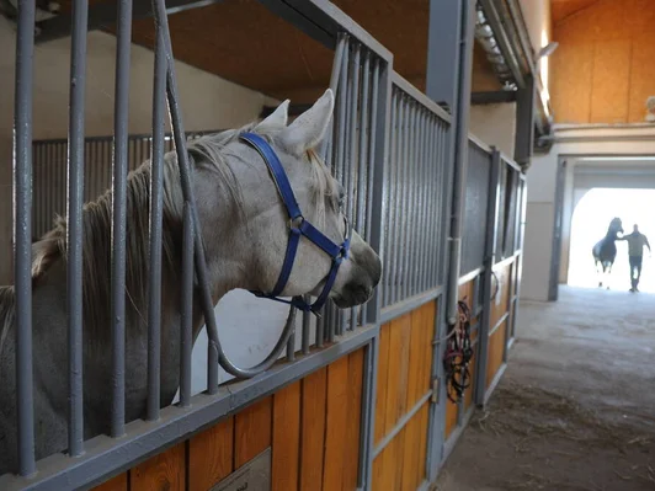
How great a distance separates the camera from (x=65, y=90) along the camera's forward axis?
12.4 feet

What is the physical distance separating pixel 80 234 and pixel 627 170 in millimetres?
14994

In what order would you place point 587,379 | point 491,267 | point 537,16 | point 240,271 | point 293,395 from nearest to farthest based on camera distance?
point 240,271, point 293,395, point 491,267, point 587,379, point 537,16

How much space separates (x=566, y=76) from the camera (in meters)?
9.20

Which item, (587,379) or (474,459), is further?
(587,379)

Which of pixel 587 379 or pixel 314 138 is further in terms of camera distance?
pixel 587 379

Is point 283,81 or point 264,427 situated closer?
point 264,427

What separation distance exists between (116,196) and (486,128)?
220 inches

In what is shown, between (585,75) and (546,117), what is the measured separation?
198 centimetres

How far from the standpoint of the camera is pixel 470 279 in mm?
3279

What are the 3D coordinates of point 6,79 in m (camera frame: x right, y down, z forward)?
(-2.35, -1.22, 3.31)

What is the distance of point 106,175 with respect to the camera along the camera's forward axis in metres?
4.08

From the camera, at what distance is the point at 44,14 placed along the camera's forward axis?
368 cm

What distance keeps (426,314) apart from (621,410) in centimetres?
253

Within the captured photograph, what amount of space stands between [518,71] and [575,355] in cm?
335

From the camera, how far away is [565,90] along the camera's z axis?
362 inches

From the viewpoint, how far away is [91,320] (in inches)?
34.1

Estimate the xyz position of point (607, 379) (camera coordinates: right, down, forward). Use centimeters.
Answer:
(274, 131, 443)

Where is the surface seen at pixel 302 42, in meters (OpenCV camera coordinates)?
(-0.26, -2.08, 4.61)

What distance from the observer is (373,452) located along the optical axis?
1787mm

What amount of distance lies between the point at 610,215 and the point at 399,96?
18.5m

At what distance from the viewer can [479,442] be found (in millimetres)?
3192

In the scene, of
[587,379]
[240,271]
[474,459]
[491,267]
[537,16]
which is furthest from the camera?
[537,16]
